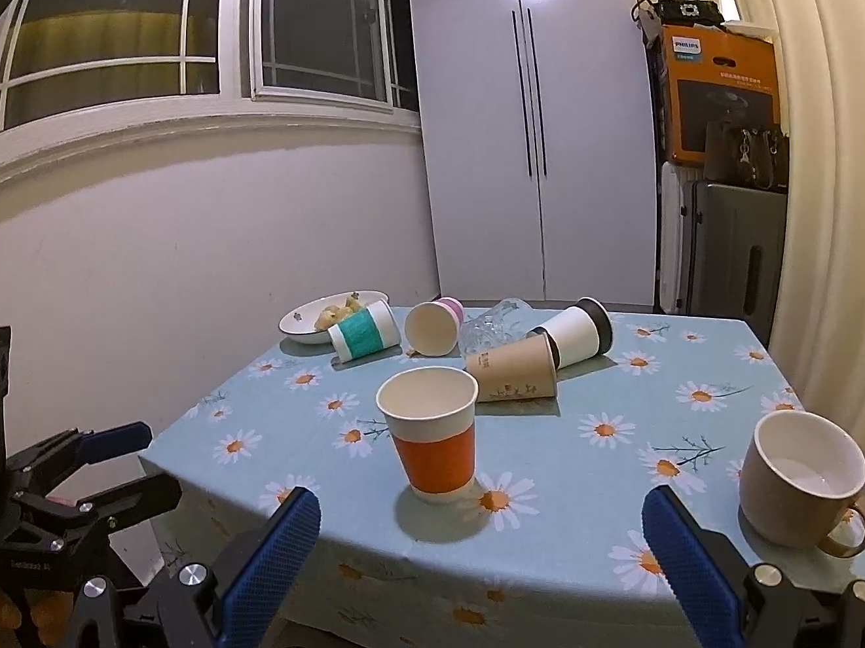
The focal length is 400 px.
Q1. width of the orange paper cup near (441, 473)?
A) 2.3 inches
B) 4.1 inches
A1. A) 2.3 inches

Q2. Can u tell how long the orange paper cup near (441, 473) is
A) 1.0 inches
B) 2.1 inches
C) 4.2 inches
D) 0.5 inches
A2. C) 4.2 inches

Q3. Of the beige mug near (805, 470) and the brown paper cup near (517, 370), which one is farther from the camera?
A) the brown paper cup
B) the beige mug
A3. A) the brown paper cup

